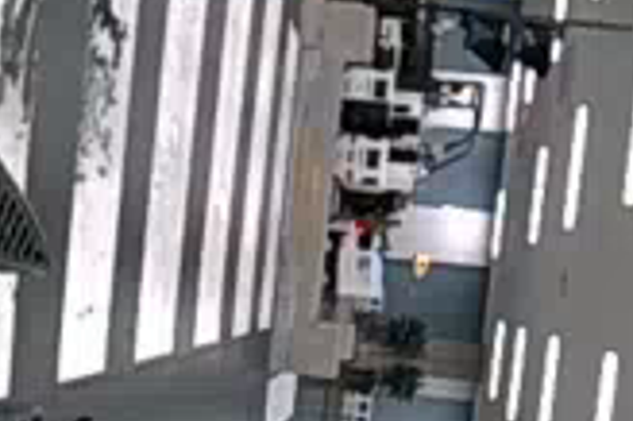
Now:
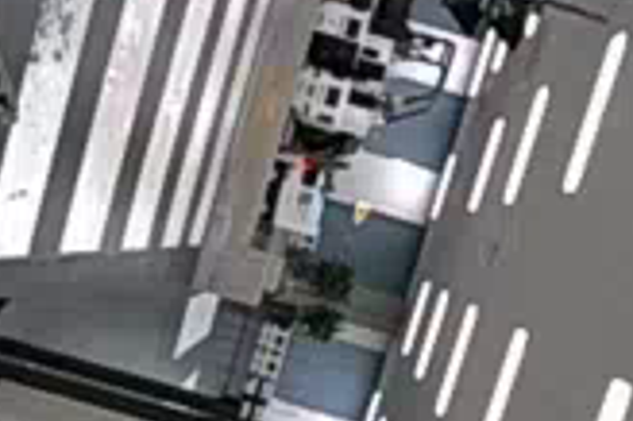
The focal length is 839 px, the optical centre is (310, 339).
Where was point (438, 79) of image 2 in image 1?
[472, 121]
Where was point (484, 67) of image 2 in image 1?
[516, 100]
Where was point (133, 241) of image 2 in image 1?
[204, 336]
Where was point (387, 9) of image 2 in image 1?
[410, 64]
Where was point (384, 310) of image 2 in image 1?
[462, 358]
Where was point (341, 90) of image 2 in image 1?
[380, 151]
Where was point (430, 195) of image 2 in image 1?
[487, 235]
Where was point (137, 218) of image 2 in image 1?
[203, 313]
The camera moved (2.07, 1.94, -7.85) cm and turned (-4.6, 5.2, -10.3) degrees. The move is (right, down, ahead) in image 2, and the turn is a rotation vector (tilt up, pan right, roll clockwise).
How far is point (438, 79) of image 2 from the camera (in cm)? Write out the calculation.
Match in image 1: (472, 121)
Lens distortion: small
With the camera's turn undone = (472, 121) rotated by (4.6, -5.2, 10.3) degrees = (440, 78)
Shift in x = 440 - 438 = 2 px, too small to triangulate
Depth ~ 940.3 cm
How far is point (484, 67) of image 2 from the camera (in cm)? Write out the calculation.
Match in image 1: (516, 100)
Lens distortion: small
With the camera's turn undone = (516, 100) rotated by (4.6, -5.2, 10.3) degrees = (486, 66)
Shift in x = 486 - 484 = 2 px, too small to triangulate
Depth ~ 943.6 cm
